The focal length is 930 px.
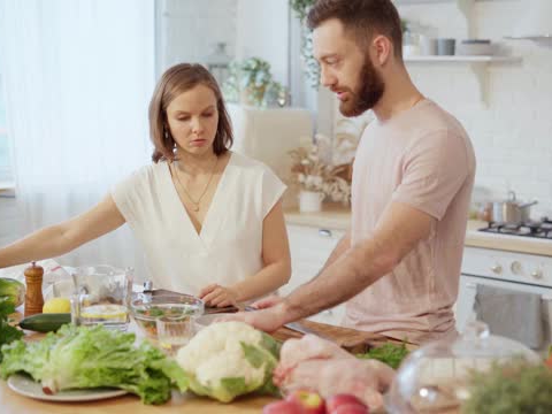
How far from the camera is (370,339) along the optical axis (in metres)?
2.06

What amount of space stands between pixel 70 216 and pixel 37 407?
3009 mm

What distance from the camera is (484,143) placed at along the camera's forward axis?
4654mm

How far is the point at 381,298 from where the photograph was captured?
8.05ft

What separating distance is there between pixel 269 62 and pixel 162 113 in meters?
2.60

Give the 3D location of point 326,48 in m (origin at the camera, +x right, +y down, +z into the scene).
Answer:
(0.13, -0.41, 2.44)

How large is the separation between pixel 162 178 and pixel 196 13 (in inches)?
103

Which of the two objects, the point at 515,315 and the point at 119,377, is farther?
the point at 515,315

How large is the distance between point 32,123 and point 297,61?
159cm

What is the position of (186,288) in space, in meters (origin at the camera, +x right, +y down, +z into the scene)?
(-0.27, 0.25, 2.86)

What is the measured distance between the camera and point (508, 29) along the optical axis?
4.51 m

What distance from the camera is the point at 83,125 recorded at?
4.73 meters

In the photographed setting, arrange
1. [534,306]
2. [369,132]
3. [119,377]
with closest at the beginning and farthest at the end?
[119,377] → [369,132] → [534,306]

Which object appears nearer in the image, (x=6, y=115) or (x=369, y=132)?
(x=369, y=132)

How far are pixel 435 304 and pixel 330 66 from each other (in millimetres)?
677

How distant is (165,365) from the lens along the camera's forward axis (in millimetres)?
1770

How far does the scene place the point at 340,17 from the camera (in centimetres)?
241

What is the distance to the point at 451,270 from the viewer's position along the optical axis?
243cm

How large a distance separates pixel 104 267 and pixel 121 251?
9.25ft

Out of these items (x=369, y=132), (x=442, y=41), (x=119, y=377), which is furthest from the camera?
(x=442, y=41)

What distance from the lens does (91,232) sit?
284 centimetres

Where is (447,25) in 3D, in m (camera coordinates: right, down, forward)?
(0.87, -0.92, 4.73)

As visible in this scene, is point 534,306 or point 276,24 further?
point 276,24
